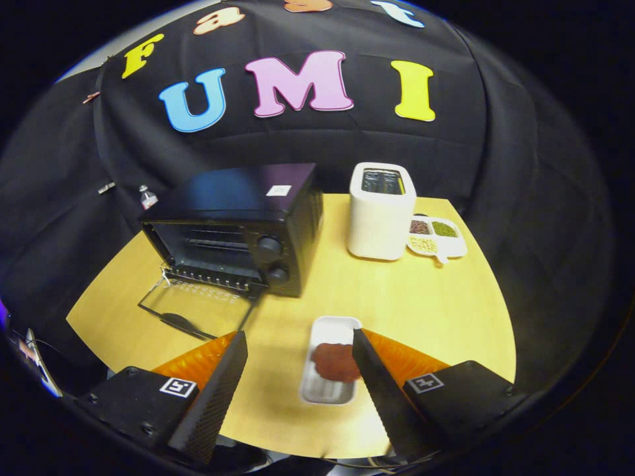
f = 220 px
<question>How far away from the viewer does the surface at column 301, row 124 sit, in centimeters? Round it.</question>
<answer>68 centimeters</answer>
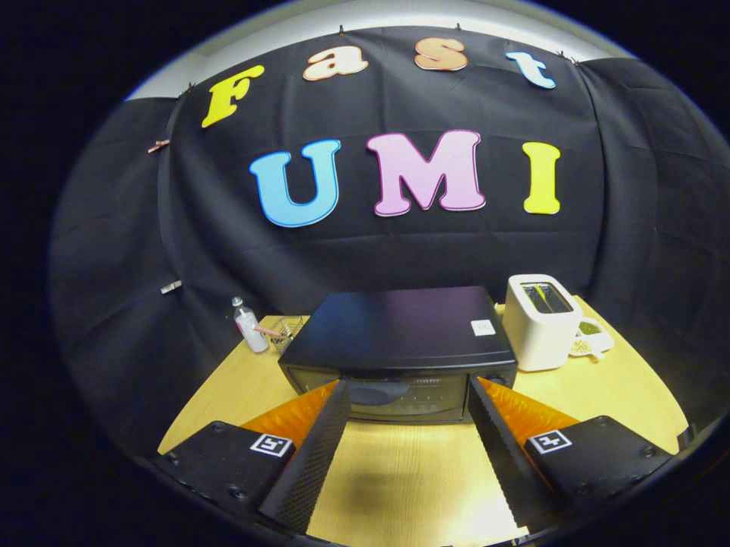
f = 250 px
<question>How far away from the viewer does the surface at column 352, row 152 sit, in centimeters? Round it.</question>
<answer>71 centimeters</answer>
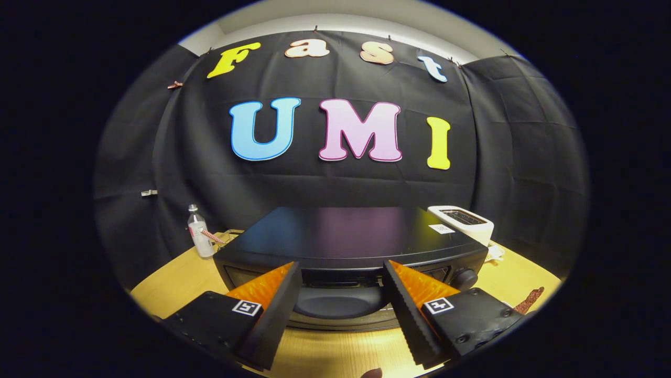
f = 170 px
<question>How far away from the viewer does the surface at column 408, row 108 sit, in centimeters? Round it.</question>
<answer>68 centimeters</answer>
